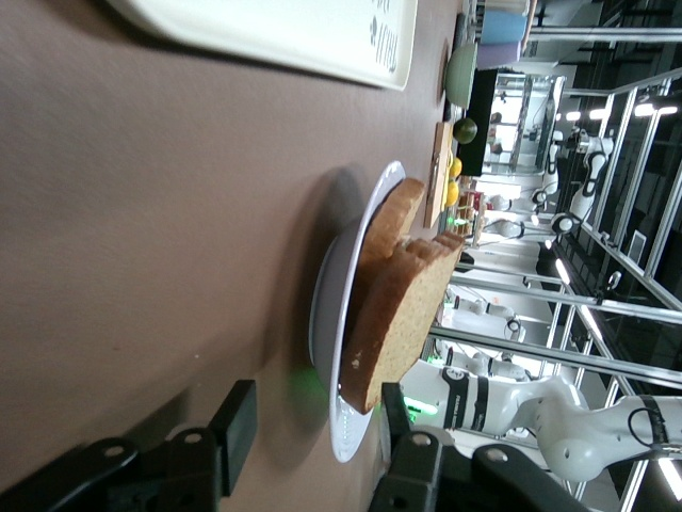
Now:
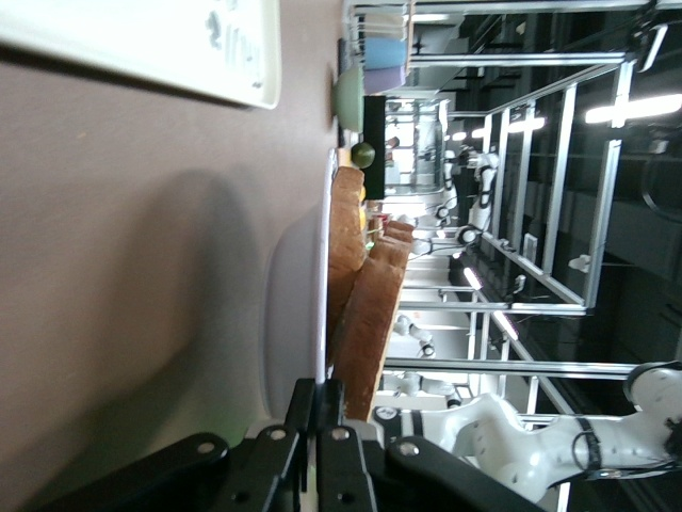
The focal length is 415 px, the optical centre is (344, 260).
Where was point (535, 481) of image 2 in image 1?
[592, 461]
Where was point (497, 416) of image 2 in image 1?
[562, 396]
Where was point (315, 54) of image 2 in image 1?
[436, 33]
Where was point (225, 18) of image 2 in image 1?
[380, 19]
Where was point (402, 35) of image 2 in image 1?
[524, 9]
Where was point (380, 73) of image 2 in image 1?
[496, 48]
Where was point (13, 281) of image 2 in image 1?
[275, 195]
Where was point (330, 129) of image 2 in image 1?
[439, 104]
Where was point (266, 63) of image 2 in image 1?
[401, 50]
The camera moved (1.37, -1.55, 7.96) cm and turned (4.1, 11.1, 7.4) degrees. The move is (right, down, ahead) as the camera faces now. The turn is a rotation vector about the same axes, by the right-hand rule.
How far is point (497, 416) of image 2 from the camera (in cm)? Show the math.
Match in image 1: (562, 396)
Lens distortion: small
Without the rotation = (562, 396) rotated by (-4.1, -11.1, -7.4) degrees = (488, 394)
Shift in y = 394 - 416 = -22 px
Pixels from centre = 394 - 260 = 134 px
Depth = (focal length × move down - pixels from centre × move ahead) / shift = (415 × (-1.55) - 134 × 7.96) / (-22) = (-643.25 - 1066.64) / (-22) = -1709.89 / (-22) = 77.7 cm
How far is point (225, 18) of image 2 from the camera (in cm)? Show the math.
Match in image 1: (380, 19)
Lens distortion: small
Without the rotation = (380, 19) rotated by (-4.1, -11.1, -7.4) degrees = (271, 58)
Shift in x = 271 - 225 = 46 px
Pixels from centre = 271 - 344 = -73 px
Depth = (focal length × move right - pixels from centre × move ahead) / shift = (415 × 1.37 - (-73) × 7.96) / 46 = (568.55 - (-581.08)) / 46 = 1149.63 / 46 = 25.0 cm
